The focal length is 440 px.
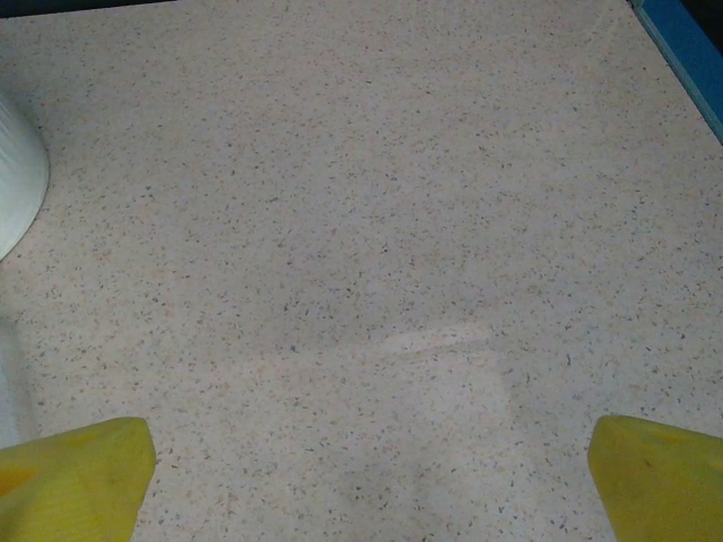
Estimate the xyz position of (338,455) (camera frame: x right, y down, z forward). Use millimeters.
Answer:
(-16, 114, 279)

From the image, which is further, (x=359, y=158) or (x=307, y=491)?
(x=359, y=158)

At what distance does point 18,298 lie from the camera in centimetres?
32.8

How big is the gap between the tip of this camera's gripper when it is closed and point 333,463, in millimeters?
204

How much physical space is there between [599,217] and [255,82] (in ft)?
1.09

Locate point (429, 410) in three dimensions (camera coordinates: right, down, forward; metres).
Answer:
(0.044, 0.089, 0.291)

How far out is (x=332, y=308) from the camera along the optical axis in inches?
12.70

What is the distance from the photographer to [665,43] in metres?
0.46

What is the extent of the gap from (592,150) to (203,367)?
36.5 cm

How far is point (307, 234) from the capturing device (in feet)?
1.15

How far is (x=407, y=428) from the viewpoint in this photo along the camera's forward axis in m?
0.29

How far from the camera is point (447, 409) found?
0.29m

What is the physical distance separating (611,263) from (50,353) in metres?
0.42

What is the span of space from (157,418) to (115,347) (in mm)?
62

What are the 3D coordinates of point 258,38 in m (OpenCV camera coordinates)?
(-0.108, -0.244, 0.452)

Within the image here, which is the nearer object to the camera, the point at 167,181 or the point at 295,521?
the point at 295,521

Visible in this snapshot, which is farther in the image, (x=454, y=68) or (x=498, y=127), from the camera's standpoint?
(x=454, y=68)

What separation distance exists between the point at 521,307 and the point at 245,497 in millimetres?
225

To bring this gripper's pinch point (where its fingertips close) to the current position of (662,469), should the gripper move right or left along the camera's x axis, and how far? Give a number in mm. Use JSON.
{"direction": "right", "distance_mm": 48}

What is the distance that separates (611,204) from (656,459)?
337mm

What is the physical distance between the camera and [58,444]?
77 millimetres

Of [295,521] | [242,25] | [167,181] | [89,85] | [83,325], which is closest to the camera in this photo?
[295,521]

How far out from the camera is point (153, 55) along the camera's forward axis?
1.449 feet

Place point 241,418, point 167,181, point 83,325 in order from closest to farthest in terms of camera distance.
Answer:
point 241,418, point 83,325, point 167,181

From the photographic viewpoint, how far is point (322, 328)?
316 millimetres

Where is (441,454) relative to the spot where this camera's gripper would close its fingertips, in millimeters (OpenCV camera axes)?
(48, 79, 186)

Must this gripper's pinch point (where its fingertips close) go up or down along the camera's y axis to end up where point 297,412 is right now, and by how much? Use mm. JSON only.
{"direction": "down", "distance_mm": 56}
